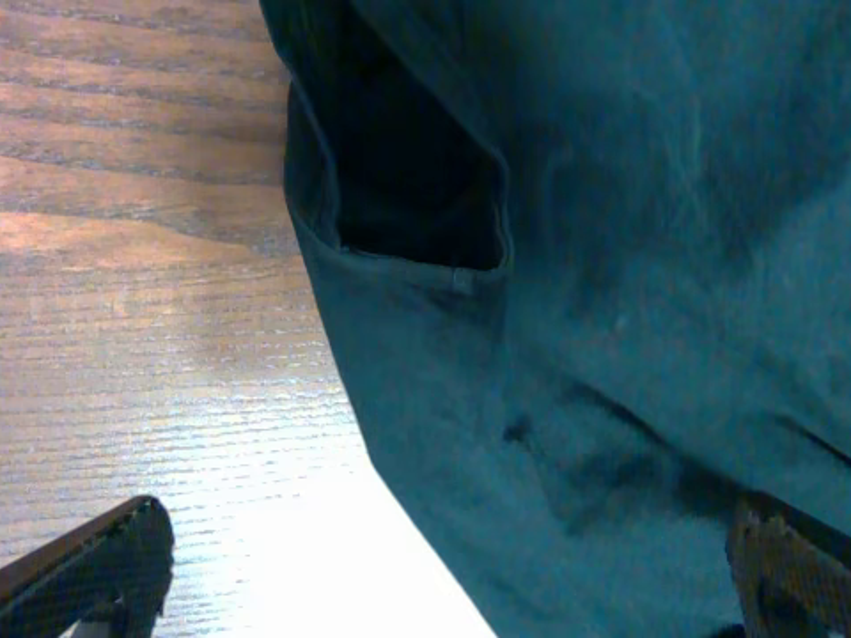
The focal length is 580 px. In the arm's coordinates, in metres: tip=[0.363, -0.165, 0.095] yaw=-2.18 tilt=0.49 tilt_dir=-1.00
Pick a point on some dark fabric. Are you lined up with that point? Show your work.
Dark fabric: pixel (644, 201)
Going straight down, the gripper lands at: (374, 416)
Gap right in the image: about 0.098 m
Gap up in the image: about 0.078 m
Image right, in the arm's axes = (cos(yaw), sin(yaw)) = (cos(-2.18), sin(-2.18)) = (-0.572, -0.820)
Image up, in the arm's axes = (-sin(yaw), cos(yaw)) = (0.820, -0.572)
Move = gap right * image right + gap up * image up = 0.098 * (-0.572, -0.820) + 0.078 * (0.820, -0.572) = (0.008, -0.125) m
Goal = tip + move = (0.363, -0.165) + (0.008, -0.125) = (0.371, -0.290) m
Length of the move = sqrt(0.008^2 + (-0.125)^2) = 0.125 m
Lined up (within 0.02 m)? 0.125 >= 0.02, so no
